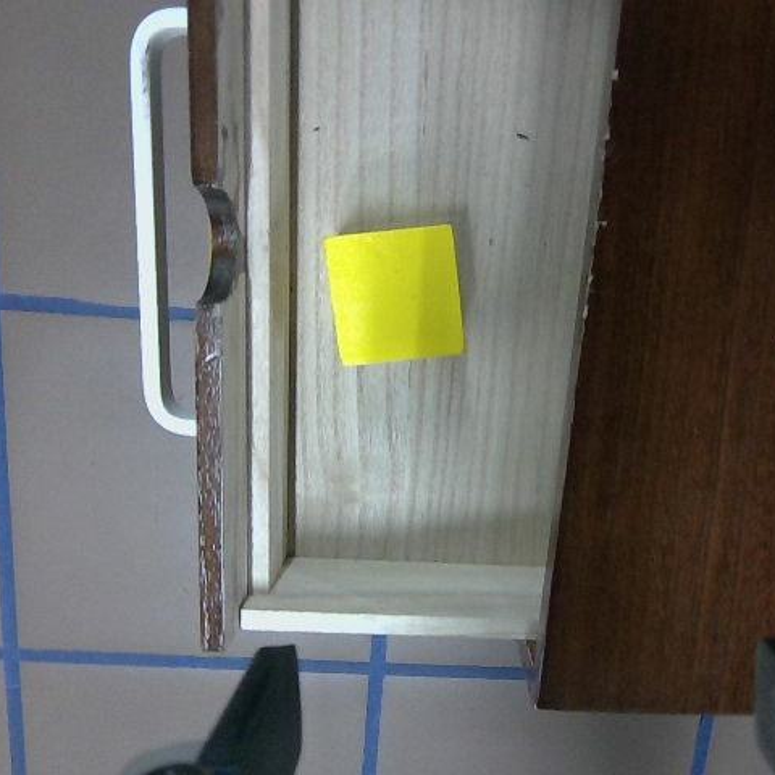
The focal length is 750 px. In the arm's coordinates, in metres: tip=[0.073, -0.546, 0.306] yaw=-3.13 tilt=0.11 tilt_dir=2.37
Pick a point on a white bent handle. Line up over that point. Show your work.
White bent handle: at (163, 25)
Where the gripper would land: (461, 435)
Error right in the picture ≈ -0.108 m
Error up in the picture ≈ 0.169 m
Picture right, in the arm's axes = (cos(yaw), sin(yaw)) = (cos(-3.13), sin(-3.13)) = (-1.000, -0.012)
Picture up, in the arm's axes = (-sin(yaw), cos(yaw)) = (0.012, -1.000)
Move = error right · picture right + error up · picture up = -0.108 · (-1.000, -0.012) + 0.169 · (0.012, -1.000) = (0.110, -0.168) m
Goal = tip + move = (0.073, -0.546) + (0.110, -0.168) = (0.183, -0.714) m
Distance to move = √(0.110² + (-0.168)²) = 0.201 m
Lined up to begin with (within 0.02 m)? 0.201 ≥ 0.02, so no
